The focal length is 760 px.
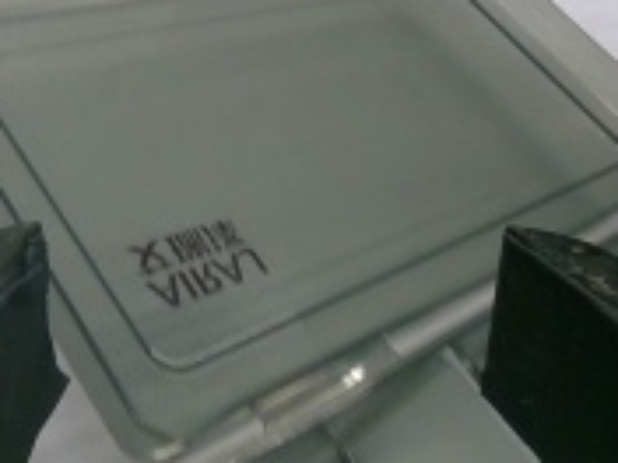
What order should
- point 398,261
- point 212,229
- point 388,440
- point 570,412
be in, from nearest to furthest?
point 570,412
point 388,440
point 212,229
point 398,261

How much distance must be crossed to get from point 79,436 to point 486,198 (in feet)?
0.474

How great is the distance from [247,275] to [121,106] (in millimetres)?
59

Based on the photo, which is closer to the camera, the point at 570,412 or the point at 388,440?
the point at 570,412

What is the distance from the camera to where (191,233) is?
18.3 cm

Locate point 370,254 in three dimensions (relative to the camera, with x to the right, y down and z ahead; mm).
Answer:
(15, 6, 202)

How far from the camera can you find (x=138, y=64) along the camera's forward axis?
0.213m

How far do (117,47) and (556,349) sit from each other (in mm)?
164

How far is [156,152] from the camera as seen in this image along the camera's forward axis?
0.195m

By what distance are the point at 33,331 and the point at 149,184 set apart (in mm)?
97

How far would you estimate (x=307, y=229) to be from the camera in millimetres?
200

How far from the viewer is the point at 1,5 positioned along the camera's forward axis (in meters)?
0.202

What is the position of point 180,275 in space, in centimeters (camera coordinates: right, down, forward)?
(-3.0, 1.0, 17.4)

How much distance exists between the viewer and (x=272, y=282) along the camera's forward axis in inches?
7.21

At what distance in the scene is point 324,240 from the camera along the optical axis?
20.0 cm

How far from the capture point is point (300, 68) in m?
0.243

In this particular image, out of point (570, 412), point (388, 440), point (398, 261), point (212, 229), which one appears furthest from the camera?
point (398, 261)

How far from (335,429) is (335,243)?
54mm

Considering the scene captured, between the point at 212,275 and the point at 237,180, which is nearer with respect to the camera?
the point at 212,275

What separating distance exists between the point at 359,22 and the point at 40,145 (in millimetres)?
135

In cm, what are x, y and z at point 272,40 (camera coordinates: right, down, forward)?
(-1.3, -6.1, 24.7)

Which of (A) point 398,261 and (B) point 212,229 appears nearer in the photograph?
(B) point 212,229

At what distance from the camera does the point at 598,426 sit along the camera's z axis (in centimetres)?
7.8
